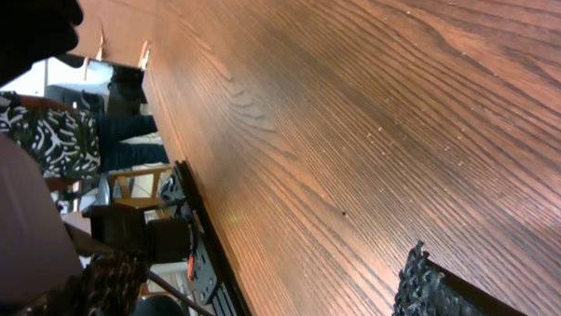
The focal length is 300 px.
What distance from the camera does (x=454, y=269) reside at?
0.197m

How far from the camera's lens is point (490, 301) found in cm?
6.6

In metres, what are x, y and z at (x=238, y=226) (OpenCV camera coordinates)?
(-0.058, 0.092, 0.409)

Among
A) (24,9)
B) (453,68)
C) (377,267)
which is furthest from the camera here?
(377,267)

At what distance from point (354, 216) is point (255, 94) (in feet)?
0.671

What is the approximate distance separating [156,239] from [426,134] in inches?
14.01

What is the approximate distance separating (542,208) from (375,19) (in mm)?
176

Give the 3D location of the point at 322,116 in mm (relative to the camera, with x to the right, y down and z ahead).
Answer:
(40, -39, 292)

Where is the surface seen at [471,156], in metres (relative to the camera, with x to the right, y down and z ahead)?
(0.119, -0.001, 0.192)

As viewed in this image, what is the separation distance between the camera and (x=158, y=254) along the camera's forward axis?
1.324 ft

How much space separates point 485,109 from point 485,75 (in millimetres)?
21

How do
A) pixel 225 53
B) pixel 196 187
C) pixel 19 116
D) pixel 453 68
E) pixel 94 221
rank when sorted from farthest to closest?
1. pixel 19 116
2. pixel 196 187
3. pixel 225 53
4. pixel 94 221
5. pixel 453 68

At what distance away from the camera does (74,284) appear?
0.066 metres

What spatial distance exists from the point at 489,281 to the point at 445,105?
11.1 cm

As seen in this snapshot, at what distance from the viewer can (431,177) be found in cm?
21.0

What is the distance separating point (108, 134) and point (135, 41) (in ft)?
3.962

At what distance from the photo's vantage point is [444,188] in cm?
20.3

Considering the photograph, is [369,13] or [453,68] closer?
[453,68]

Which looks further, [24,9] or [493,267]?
[493,267]

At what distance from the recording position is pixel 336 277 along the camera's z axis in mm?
273

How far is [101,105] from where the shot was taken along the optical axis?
3476 millimetres

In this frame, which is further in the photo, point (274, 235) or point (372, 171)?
point (274, 235)

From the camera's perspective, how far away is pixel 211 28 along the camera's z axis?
0.495 meters
